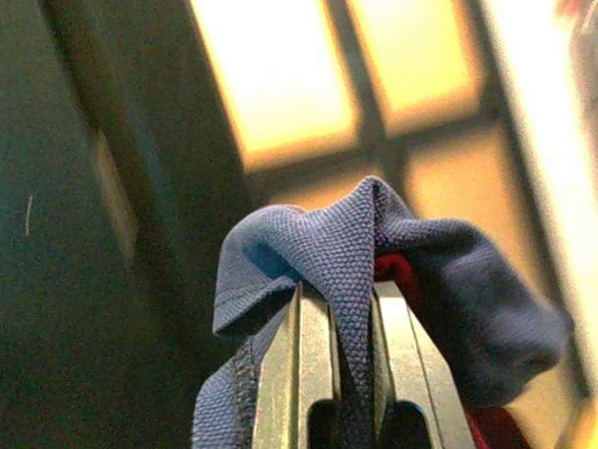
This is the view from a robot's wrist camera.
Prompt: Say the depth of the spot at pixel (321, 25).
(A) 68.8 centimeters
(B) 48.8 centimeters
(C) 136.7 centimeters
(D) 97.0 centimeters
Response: A

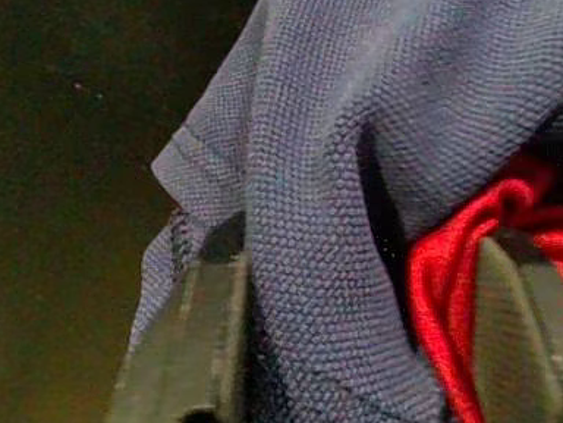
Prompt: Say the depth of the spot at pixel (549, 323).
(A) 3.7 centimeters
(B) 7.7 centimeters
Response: B

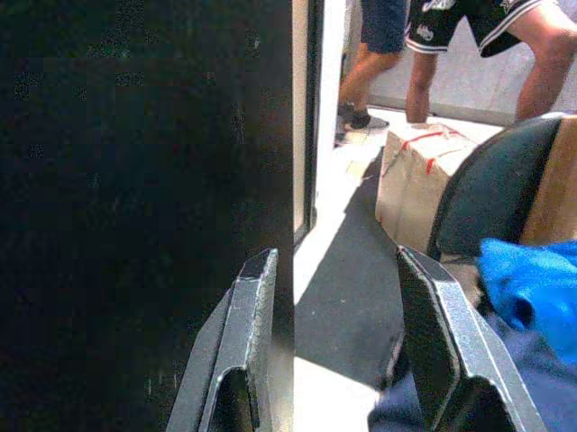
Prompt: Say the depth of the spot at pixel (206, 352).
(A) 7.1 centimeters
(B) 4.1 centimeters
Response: A

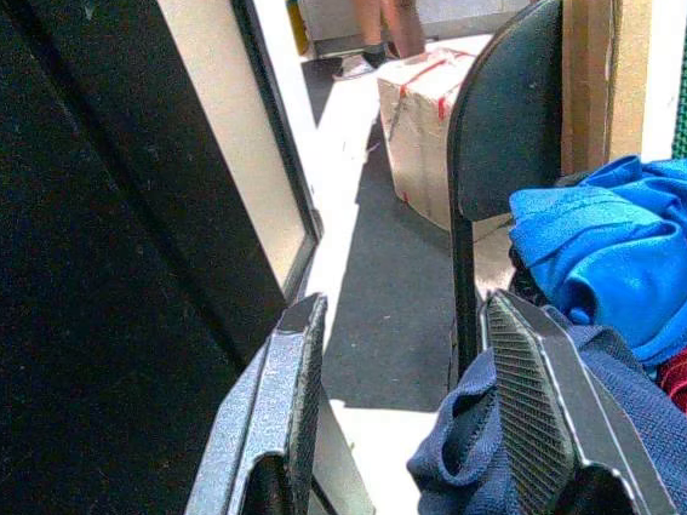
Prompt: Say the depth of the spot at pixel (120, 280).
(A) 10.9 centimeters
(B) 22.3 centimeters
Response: B

